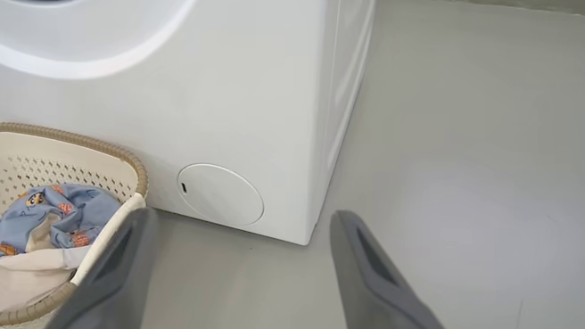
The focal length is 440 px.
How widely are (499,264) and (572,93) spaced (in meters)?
0.388

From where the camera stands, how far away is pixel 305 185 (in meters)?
0.428

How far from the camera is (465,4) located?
0.989 m

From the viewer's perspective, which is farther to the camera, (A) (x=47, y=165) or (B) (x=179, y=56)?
(A) (x=47, y=165)

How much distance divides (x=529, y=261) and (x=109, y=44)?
1.637 feet

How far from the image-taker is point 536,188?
0.609 m

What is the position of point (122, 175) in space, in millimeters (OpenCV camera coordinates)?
(-188, 12, 472)

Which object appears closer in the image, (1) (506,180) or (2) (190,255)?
(2) (190,255)

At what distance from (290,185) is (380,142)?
27.1 centimetres

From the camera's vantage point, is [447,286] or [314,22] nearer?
[314,22]

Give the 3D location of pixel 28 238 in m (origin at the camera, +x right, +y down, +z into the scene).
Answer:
(-0.272, 0.077, 0.428)

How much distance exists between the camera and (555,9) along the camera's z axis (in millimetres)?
955

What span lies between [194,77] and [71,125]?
19.3 cm

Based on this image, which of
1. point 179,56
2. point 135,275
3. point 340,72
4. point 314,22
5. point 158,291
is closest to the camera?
point 135,275

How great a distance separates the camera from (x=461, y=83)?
776 mm

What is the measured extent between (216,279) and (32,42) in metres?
0.321

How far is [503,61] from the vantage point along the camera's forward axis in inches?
32.54

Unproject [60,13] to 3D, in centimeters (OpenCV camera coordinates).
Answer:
(-21.6, -14.1, 38.3)

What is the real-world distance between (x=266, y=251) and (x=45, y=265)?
9.45 inches

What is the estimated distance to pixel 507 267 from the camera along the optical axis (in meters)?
0.524

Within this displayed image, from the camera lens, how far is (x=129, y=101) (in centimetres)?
41.4

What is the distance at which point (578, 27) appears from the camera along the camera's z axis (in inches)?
35.99

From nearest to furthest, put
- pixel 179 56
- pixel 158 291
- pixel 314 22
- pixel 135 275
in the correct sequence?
pixel 135 275 → pixel 314 22 → pixel 179 56 → pixel 158 291
